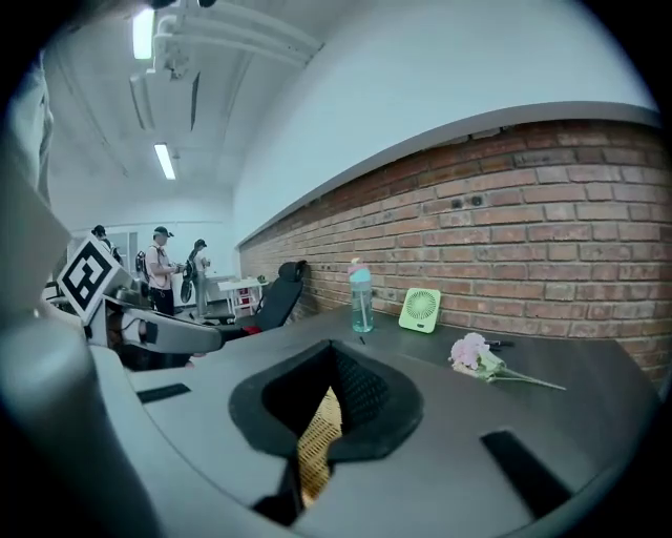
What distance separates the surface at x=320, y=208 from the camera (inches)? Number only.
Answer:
41.3
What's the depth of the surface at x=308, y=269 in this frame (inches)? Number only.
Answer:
48.6
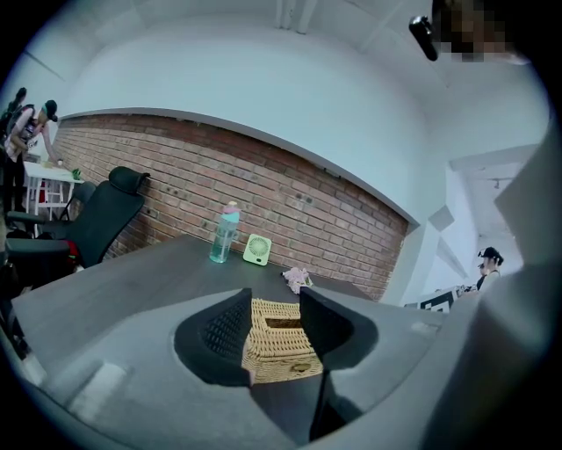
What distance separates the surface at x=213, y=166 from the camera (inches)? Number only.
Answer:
28.3
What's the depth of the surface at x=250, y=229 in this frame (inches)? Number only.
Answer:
30.8
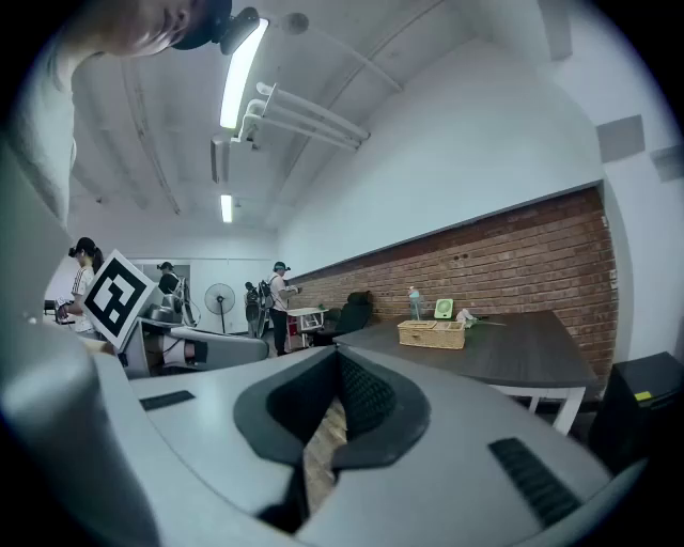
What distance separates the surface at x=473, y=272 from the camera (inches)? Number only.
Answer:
38.7
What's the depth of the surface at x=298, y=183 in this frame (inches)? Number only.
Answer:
114.4
